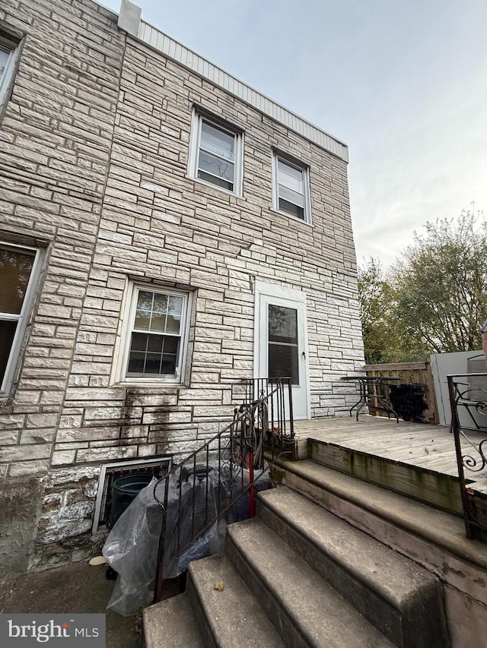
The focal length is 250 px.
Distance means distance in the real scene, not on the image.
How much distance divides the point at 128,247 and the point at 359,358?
4527 mm

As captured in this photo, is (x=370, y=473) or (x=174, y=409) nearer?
(x=370, y=473)

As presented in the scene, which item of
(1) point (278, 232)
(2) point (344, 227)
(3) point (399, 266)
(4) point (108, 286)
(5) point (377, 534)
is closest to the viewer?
(5) point (377, 534)

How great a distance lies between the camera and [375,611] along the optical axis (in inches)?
48.9

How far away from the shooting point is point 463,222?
9.31 meters

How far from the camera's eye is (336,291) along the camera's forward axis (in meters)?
5.02

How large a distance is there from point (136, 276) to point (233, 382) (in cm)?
197

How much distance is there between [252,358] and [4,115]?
4304 millimetres

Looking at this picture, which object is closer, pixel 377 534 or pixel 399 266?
pixel 377 534

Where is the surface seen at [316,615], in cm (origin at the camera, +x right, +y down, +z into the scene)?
(38, 153, 129)

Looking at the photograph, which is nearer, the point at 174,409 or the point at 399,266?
the point at 174,409

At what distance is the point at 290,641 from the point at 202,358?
2.57 meters

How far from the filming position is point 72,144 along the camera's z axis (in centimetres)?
320

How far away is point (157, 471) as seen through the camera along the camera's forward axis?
3047 millimetres

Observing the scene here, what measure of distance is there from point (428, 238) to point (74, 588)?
43.0ft

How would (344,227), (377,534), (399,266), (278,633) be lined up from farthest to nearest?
(399,266) → (344,227) → (377,534) → (278,633)

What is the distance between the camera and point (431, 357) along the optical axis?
429 cm

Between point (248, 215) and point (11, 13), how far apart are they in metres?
3.95

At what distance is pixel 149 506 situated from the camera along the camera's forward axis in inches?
84.4

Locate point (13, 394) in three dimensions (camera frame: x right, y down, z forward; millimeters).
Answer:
(-2302, 708, 2473)

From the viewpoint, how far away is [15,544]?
7.50ft

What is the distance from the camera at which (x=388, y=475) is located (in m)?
1.95

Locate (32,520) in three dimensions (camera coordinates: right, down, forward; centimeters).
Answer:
(-202, 189, 237)
